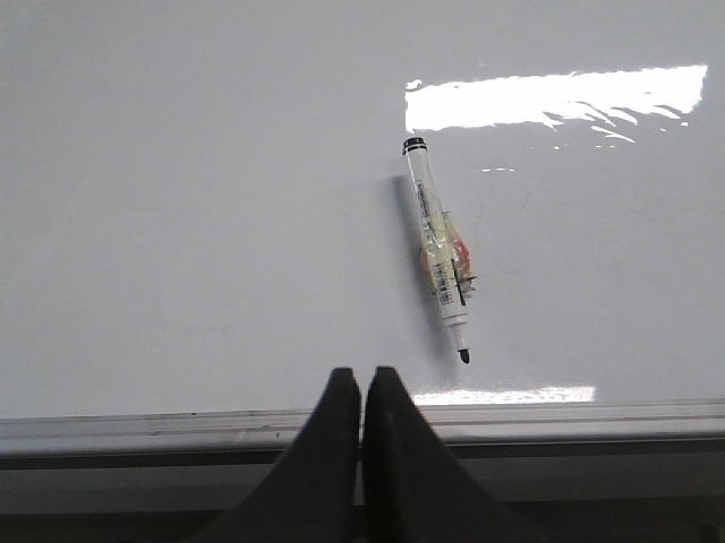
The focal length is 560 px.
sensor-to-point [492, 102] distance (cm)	37.5
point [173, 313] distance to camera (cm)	32.9
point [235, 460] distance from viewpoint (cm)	30.9
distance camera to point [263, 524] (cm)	6.3
